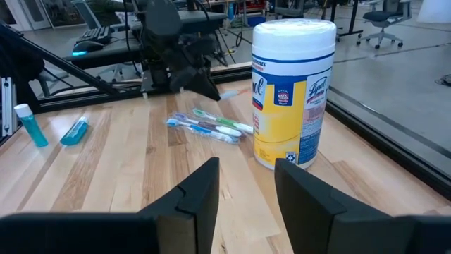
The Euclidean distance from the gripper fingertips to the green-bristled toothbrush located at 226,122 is three hundred ninety-three millimetres.
